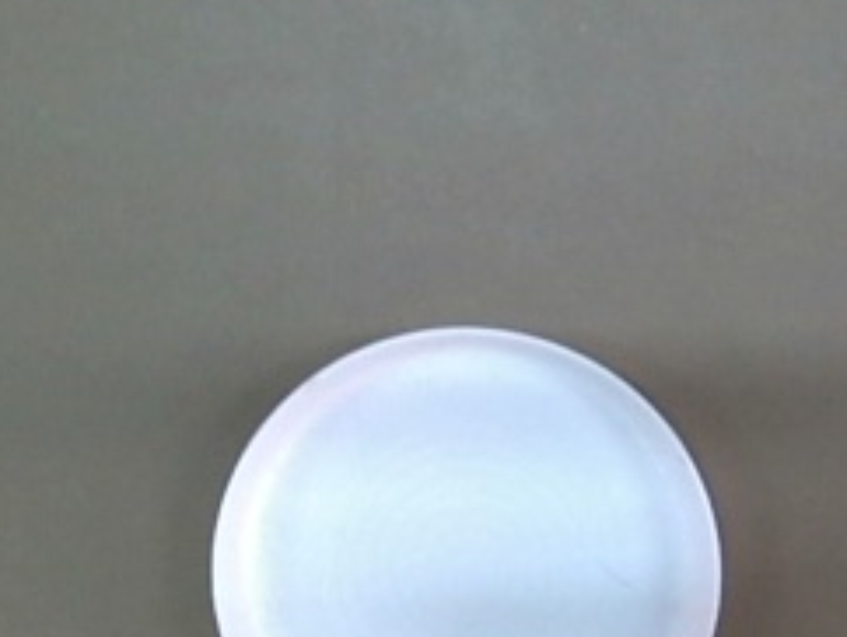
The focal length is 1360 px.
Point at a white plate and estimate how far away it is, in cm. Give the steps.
Location: (470, 558)
Opposite edges: (215, 574), (719, 574)
Size in pixels = 719 − 215 = 504 px
Physical size ≈ 18.3 cm
Distance = focal length × physical size / size in pixels = 1360 × 18.3 / 504 = 49.4 cm
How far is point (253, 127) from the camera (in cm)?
48.0
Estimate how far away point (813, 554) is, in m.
0.514
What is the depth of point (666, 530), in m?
0.503
